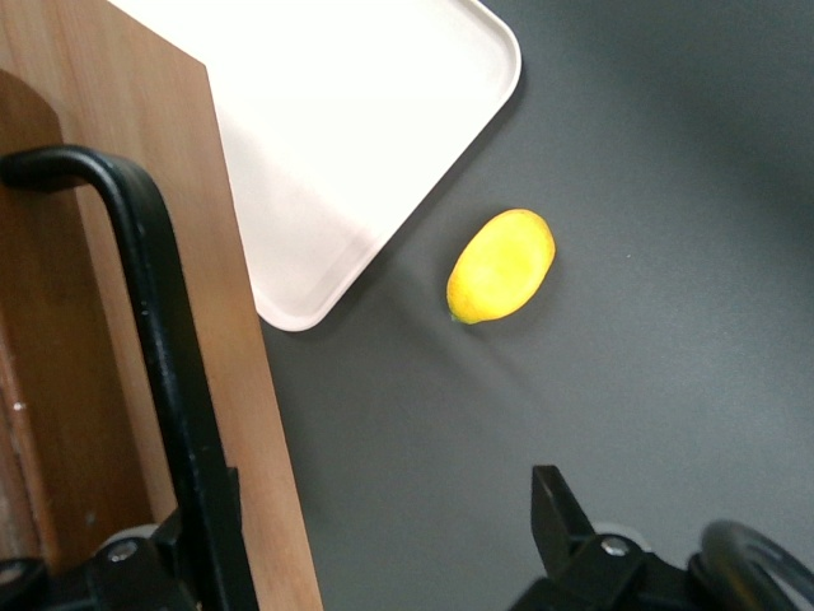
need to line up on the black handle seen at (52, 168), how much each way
left: 73 mm / up: 90 mm
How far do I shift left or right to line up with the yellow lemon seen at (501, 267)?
right: 65 mm
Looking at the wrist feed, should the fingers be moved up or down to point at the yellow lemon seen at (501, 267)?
up
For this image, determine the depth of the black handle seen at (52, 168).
111 mm
